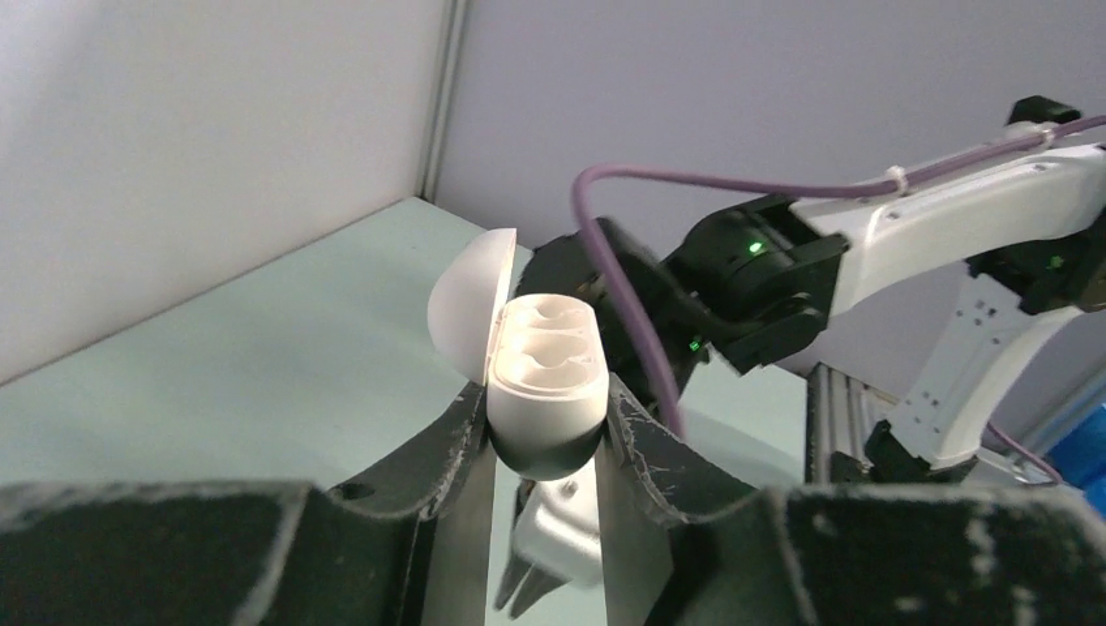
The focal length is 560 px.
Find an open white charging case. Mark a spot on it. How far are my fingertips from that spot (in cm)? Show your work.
Where the fingertips would meet: pixel (550, 385), depth: about 14.9 cm
Open white charging case: pixel (547, 386), depth: about 10.3 cm
Forward = object depth - fingertip depth = 10.3 - 14.9 = -4.6 cm
Right of the fingertips: about 0.0 cm
Down from the fingertips: about -0.6 cm
Distance = sqrt(forward^2 + right^2 + down^2) = sqrt((-4.6)^2 + 0.0^2 + (-0.6)^2) = 4.6 cm
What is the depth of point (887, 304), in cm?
82.0
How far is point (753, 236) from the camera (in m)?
0.311
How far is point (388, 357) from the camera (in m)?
0.631
